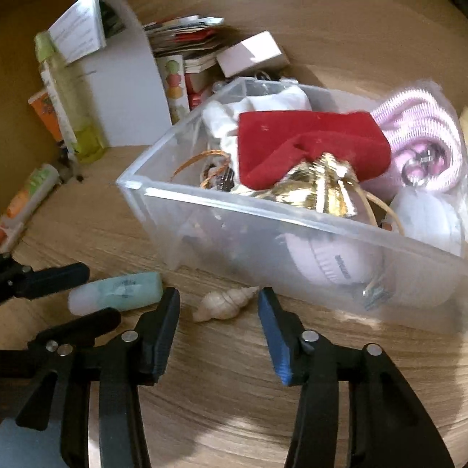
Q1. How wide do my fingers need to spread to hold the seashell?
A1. 0.6 inches.

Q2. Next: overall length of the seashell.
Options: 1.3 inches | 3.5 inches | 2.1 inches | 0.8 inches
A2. 1.3 inches

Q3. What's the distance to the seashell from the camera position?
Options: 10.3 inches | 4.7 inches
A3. 4.7 inches

